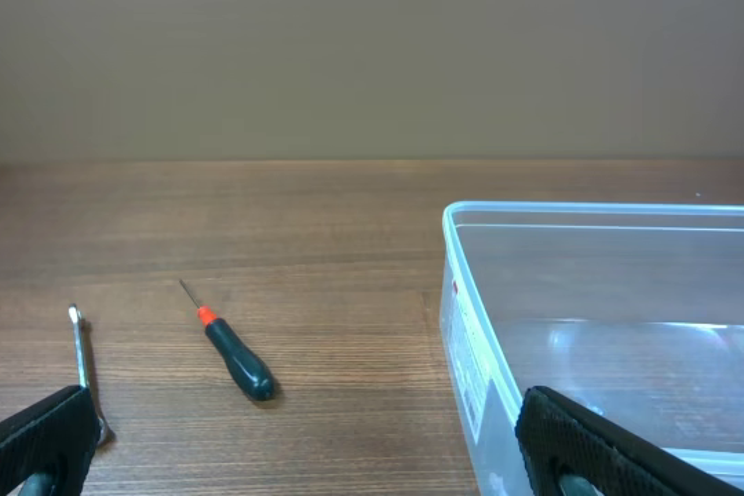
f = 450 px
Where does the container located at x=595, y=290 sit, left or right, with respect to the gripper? right
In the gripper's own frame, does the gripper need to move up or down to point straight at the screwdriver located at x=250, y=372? down
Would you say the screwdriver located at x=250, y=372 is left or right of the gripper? left
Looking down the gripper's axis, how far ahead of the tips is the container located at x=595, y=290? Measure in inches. around 8.3 inches
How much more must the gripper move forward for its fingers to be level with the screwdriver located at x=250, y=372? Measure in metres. around 0.156 metres
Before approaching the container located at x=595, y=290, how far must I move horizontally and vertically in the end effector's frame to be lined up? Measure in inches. right by 8.3 inches and down by 3.9 inches
